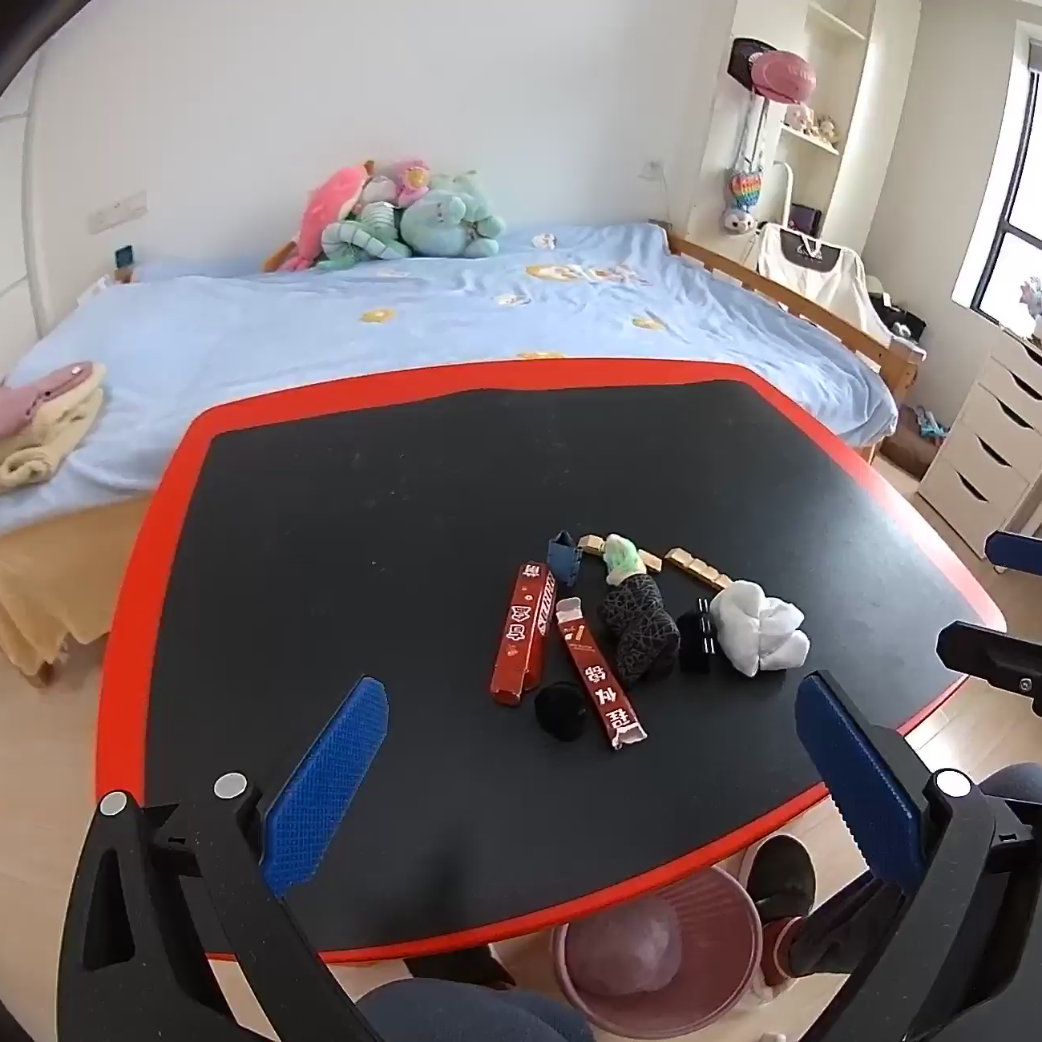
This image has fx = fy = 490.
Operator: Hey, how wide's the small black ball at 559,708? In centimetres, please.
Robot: 2.7 centimetres.
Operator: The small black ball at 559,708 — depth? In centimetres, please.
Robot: 24.0 centimetres.
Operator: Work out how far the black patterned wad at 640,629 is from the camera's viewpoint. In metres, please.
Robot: 0.263 metres.
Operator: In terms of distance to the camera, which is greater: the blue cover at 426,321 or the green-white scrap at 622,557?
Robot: The blue cover.
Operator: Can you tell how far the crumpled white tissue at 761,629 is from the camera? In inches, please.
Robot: 11.0 inches.
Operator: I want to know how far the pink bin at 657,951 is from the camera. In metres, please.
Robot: 0.477 metres.
